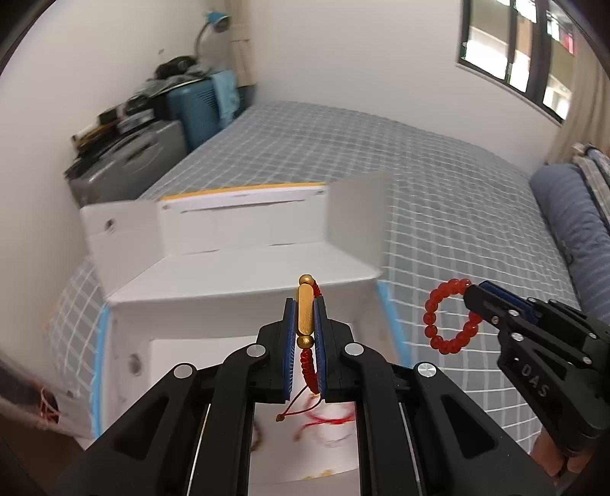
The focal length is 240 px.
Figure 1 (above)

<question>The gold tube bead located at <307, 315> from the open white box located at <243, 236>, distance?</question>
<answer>approx. 35.0cm</answer>
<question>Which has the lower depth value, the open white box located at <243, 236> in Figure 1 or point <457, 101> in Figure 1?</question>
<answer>the open white box located at <243, 236> in Figure 1</answer>
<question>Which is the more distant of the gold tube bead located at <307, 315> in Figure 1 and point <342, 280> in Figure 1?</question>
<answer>point <342, 280> in Figure 1</answer>
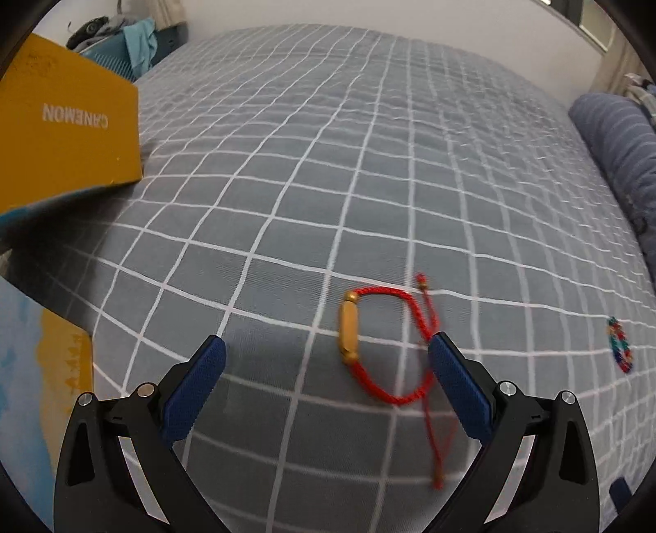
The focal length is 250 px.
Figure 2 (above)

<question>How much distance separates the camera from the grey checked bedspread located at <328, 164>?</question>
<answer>approx. 20.7cm</answer>
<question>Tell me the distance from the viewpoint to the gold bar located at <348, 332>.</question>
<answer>approx. 12.4cm</answer>
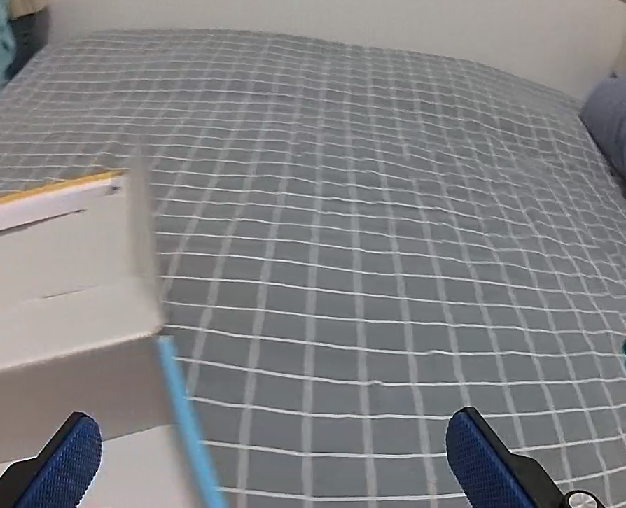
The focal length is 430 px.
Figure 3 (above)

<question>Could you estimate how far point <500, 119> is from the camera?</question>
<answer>approx. 87.4cm</answer>
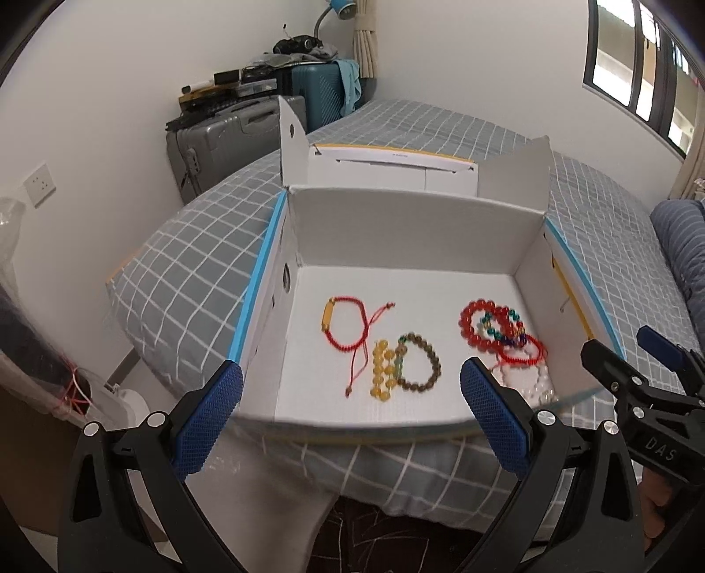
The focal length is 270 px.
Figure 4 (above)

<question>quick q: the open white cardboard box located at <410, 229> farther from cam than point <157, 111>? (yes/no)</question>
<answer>no</answer>
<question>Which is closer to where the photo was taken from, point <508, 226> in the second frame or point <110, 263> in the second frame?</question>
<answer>point <110, 263> in the second frame</answer>
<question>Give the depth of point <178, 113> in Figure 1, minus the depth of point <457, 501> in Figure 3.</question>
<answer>40.5cm</answer>
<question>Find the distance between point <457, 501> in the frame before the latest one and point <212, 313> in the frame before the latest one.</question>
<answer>approx. 27.7cm</answer>
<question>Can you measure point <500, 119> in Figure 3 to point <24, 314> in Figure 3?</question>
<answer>approx. 95.1cm</answer>
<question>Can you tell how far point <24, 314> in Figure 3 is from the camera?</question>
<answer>approx. 36.3cm</answer>
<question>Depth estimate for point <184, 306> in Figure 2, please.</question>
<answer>approx. 13.0cm</answer>
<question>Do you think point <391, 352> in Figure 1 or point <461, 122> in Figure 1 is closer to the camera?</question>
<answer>point <391, 352> in Figure 1</answer>
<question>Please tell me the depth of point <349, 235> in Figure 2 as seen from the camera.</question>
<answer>approx. 16.3cm</answer>
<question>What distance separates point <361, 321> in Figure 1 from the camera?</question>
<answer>approx. 31.1cm</answer>
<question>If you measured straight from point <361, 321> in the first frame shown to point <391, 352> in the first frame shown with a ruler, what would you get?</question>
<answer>approx. 9.4cm</answer>
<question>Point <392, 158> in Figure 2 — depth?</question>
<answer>approx. 21.9cm</answer>
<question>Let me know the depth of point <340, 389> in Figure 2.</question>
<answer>approx. 11.2cm</answer>
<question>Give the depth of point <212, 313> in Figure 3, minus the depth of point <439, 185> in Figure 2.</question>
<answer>19.8cm</answer>
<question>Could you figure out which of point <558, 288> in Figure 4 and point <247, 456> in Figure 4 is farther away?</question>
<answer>point <247, 456> in Figure 4</answer>
